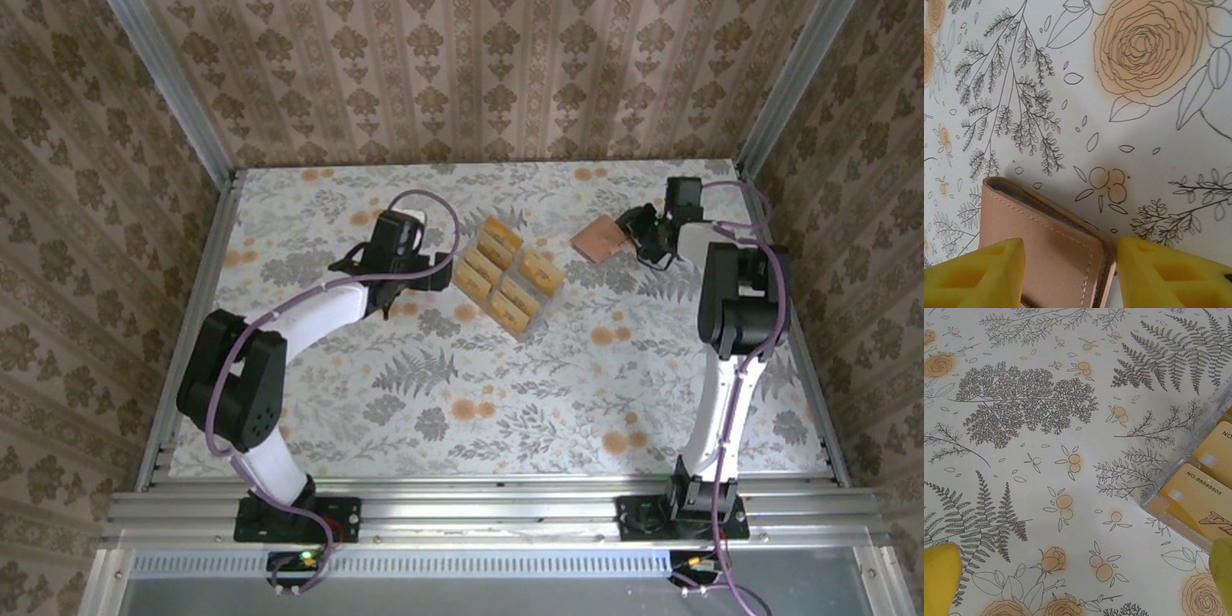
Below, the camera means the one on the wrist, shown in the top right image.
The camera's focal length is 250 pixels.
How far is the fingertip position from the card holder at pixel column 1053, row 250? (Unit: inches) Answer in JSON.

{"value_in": 0.3}

